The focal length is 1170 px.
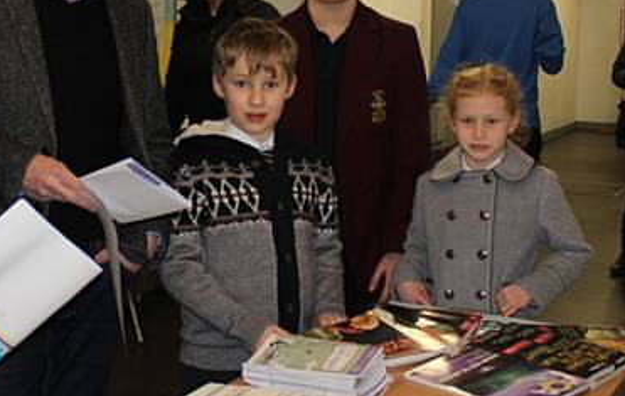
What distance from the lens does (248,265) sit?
2590mm

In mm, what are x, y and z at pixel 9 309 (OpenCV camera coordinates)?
(-551, 202, 2113)

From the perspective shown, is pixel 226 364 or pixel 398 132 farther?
pixel 398 132

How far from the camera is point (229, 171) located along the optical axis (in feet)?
8.55

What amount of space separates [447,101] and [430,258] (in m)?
0.40

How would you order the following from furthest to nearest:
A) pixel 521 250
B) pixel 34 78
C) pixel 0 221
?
pixel 521 250 → pixel 34 78 → pixel 0 221

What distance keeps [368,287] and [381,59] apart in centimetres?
59

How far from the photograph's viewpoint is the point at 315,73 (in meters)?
3.00

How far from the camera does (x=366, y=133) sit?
299 cm

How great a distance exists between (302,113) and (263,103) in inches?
14.6

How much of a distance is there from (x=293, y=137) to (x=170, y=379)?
2240mm

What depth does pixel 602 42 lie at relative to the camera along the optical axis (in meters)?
16.0

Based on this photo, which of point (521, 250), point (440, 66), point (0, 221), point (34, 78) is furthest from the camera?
point (440, 66)

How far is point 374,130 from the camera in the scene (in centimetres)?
301

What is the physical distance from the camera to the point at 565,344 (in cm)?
247

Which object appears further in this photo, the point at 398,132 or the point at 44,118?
the point at 398,132

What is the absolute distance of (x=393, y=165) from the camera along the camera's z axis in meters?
3.08

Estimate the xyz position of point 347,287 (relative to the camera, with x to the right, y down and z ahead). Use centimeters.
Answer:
(9, 23, 303)

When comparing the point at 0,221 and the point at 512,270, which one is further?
the point at 512,270

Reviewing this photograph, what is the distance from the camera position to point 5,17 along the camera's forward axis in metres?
2.44

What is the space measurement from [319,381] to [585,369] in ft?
1.83

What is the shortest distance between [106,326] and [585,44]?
1427cm

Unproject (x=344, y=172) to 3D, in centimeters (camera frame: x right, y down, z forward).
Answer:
(8, -6, 299)
